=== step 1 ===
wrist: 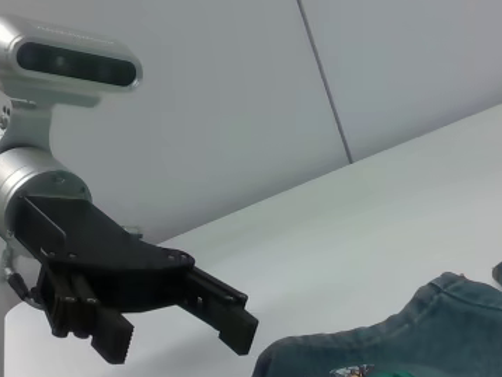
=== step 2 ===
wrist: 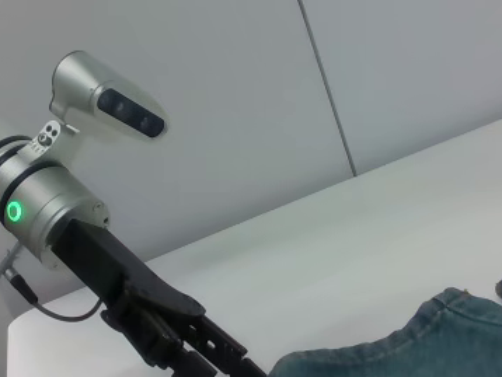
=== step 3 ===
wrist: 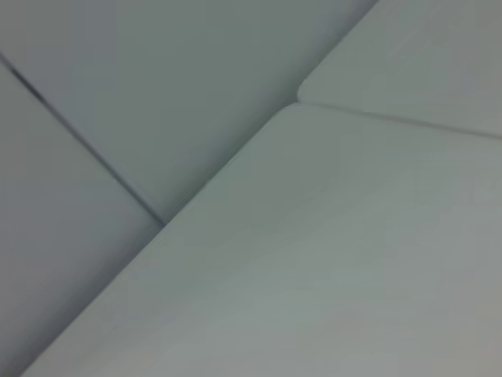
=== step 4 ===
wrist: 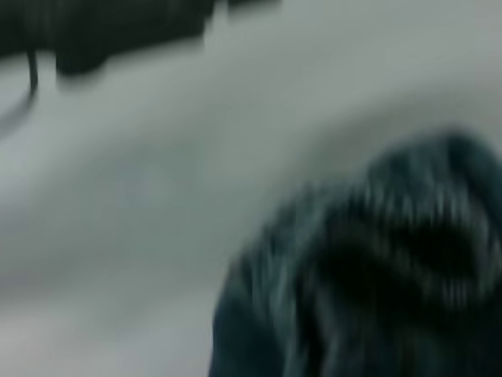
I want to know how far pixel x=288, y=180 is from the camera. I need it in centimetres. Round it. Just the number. 37
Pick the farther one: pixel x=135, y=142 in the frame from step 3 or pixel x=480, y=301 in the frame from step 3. pixel x=135, y=142 in the frame from step 3
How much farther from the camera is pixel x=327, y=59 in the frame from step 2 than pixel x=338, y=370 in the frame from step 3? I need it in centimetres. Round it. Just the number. 32
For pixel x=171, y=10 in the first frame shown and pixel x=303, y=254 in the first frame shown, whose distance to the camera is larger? pixel x=171, y=10 in the first frame shown
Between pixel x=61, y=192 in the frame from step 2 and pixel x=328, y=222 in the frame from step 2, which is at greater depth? pixel x=328, y=222 in the frame from step 2
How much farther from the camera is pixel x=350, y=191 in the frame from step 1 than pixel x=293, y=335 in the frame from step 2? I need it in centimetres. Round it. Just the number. 23
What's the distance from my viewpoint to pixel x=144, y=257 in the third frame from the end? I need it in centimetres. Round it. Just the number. 90
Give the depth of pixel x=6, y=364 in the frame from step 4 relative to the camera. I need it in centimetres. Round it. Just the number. 36
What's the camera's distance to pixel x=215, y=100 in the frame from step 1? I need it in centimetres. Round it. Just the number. 88
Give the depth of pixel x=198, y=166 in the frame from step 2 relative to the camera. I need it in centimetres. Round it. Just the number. 89
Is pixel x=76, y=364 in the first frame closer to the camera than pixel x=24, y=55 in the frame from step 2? Yes
